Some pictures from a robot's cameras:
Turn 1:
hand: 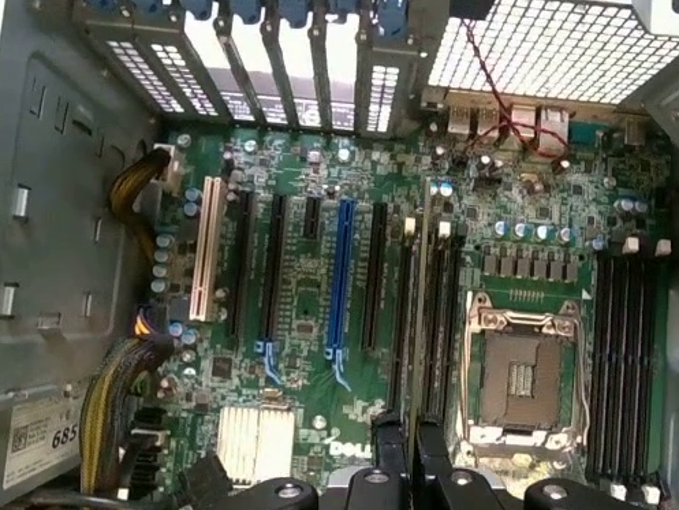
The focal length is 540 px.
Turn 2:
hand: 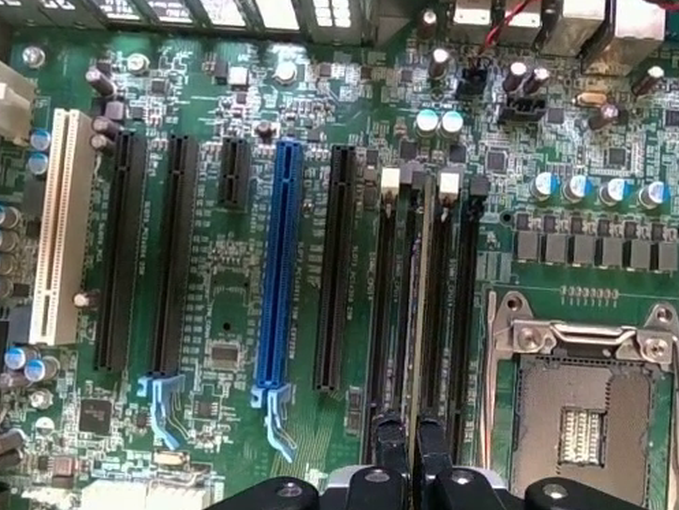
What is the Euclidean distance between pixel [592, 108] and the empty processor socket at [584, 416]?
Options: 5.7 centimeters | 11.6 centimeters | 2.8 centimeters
11.6 centimeters
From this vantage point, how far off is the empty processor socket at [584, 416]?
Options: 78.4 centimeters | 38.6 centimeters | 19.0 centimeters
19.0 centimeters
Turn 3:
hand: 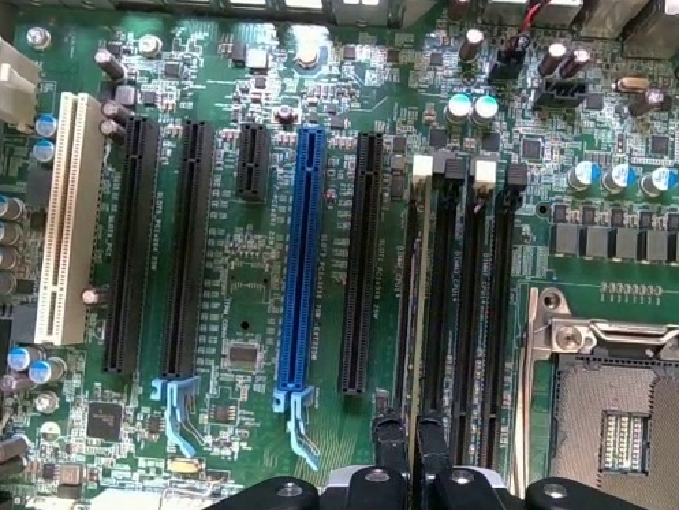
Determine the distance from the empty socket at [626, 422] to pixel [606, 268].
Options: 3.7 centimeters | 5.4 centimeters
5.4 centimeters
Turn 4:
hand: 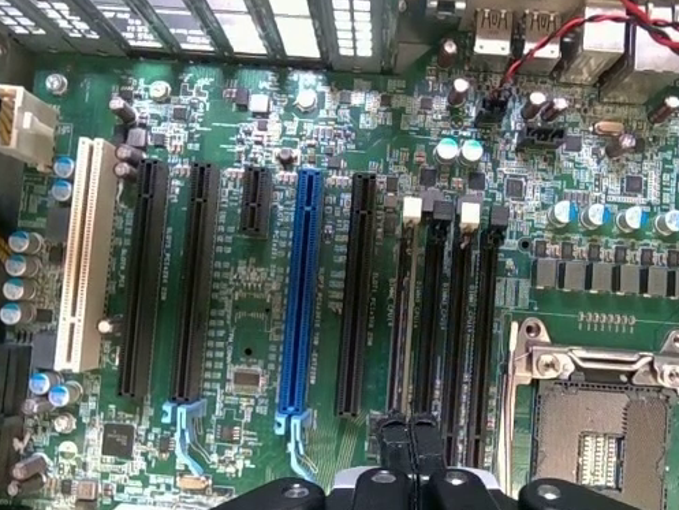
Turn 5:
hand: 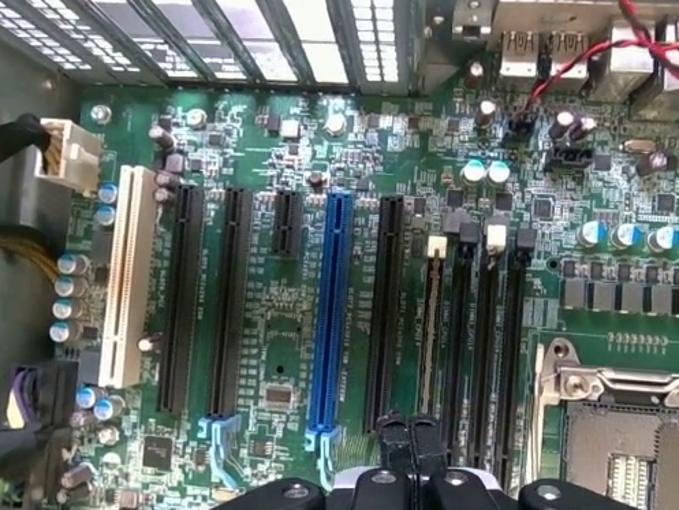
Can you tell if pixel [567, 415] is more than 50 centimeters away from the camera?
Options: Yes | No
No
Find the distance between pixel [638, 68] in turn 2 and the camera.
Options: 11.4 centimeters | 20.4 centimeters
20.4 centimeters
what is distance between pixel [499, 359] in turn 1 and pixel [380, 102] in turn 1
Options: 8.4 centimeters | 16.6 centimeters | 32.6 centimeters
16.6 centimeters
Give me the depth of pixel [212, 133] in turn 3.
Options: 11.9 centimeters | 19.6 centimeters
19.6 centimeters
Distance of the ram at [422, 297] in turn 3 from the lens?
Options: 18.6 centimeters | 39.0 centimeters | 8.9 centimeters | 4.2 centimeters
18.6 centimeters
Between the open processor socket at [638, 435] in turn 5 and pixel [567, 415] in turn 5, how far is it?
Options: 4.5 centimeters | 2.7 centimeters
2.7 centimeters
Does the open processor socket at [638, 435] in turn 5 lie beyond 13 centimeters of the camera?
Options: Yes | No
Yes
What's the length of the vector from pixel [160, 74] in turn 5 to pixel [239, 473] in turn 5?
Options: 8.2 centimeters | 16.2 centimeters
16.2 centimeters
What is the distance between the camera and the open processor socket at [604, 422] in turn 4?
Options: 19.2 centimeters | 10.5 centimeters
19.2 centimeters
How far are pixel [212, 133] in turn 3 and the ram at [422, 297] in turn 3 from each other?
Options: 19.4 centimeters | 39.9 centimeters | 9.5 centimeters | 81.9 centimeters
9.5 centimeters
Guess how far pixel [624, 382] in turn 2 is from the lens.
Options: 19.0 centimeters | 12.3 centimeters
19.0 centimeters
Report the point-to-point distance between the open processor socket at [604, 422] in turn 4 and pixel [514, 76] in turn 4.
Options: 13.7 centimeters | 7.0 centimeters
13.7 centimeters
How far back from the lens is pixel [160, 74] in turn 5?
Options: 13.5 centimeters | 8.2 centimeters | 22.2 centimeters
22.2 centimeters
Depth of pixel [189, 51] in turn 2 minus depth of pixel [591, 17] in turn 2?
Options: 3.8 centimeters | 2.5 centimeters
3.8 centimeters
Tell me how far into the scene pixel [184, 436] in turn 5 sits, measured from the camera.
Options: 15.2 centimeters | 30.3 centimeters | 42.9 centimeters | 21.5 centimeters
21.5 centimeters
